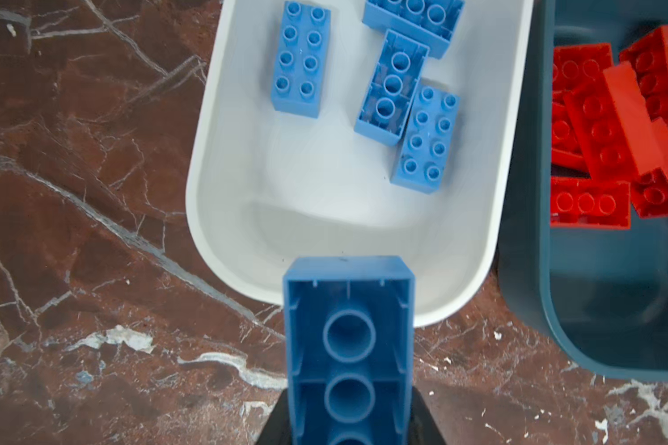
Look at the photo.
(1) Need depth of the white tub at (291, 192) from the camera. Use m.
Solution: 0.217 m
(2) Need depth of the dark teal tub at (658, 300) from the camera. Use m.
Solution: 0.233 m
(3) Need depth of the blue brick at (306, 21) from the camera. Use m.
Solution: 0.203 m
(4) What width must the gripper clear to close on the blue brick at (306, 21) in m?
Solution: 0.033 m
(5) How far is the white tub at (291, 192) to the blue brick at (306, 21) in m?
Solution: 0.108 m
